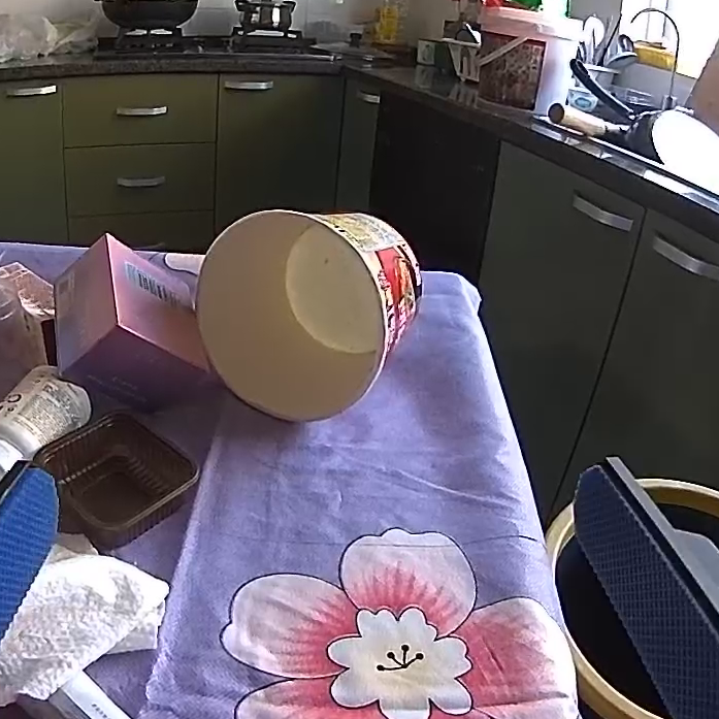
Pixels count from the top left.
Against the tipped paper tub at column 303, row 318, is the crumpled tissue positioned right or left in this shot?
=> left
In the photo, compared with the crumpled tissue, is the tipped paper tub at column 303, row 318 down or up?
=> up
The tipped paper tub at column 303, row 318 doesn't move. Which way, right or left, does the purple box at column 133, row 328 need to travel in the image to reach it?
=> right
